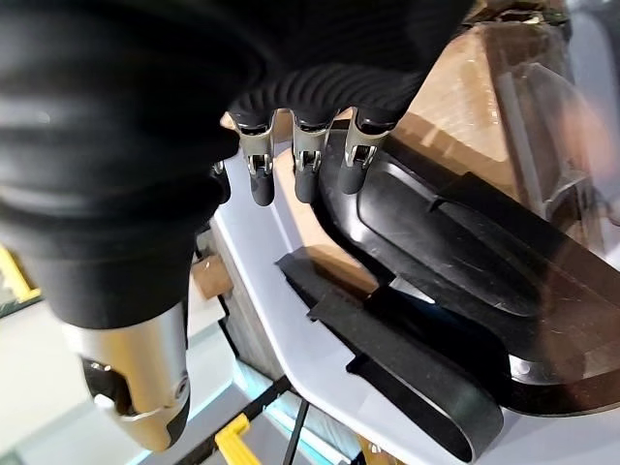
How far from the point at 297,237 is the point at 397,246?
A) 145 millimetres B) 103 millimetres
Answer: A) 145 millimetres
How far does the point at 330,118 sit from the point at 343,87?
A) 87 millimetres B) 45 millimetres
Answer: B) 45 millimetres
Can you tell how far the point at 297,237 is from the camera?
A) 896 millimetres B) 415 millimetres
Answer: B) 415 millimetres
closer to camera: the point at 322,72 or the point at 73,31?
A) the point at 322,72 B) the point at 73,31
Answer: B) the point at 73,31
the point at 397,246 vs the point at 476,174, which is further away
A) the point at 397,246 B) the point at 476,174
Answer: A) the point at 397,246
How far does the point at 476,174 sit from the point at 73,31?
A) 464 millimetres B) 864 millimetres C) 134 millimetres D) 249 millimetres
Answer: D) 249 millimetres
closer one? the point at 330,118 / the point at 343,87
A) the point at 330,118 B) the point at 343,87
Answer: B) the point at 343,87
